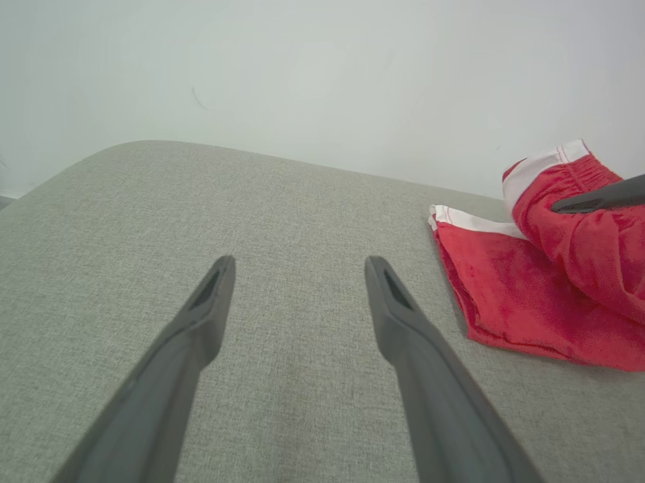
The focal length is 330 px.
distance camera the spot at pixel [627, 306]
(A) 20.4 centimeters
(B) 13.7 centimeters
A

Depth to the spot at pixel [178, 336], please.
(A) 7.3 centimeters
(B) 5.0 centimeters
A

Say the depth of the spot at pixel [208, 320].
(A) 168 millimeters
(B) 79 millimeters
B

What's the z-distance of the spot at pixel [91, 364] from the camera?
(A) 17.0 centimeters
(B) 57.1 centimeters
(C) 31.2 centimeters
A

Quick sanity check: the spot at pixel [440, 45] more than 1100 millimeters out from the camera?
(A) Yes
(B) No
B

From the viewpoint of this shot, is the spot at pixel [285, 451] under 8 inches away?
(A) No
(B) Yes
B

